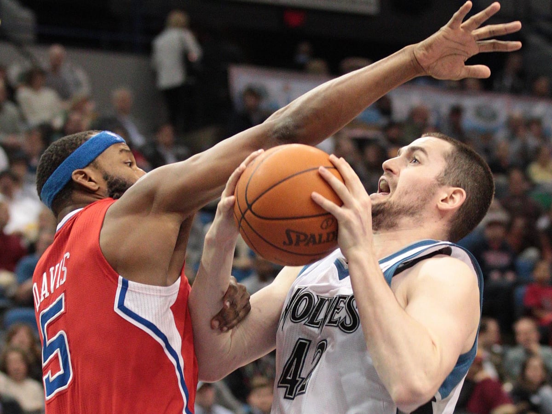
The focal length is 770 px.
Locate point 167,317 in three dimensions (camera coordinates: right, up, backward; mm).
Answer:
(-436, -442, -3090)

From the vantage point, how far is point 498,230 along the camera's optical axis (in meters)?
11.0

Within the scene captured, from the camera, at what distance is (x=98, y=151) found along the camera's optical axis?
11.1ft

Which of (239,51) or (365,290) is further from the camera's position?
(239,51)

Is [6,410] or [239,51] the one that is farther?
[239,51]

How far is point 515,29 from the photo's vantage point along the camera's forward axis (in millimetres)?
3045

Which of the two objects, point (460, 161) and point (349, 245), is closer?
point (349, 245)

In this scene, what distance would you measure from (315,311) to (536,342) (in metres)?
7.16

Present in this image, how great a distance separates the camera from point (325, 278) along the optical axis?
3.23 m

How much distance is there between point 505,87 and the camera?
16578mm

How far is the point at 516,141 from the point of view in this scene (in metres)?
14.6

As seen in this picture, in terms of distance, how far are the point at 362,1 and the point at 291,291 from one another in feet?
41.4

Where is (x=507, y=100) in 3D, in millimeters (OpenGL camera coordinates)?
(4567, 2109, -15195)

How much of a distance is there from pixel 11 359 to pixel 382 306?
5.14 meters

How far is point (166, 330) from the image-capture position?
307cm

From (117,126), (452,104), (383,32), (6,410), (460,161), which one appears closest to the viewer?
(460,161)

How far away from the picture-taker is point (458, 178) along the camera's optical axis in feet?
10.6

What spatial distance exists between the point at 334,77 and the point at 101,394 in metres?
11.7

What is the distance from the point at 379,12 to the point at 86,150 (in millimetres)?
15056

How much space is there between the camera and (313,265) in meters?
3.44

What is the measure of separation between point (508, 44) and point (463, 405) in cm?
616

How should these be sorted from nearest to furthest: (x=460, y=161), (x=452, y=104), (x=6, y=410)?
(x=460, y=161)
(x=6, y=410)
(x=452, y=104)

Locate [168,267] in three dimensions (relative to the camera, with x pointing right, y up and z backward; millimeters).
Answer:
(-432, -244, -3086)
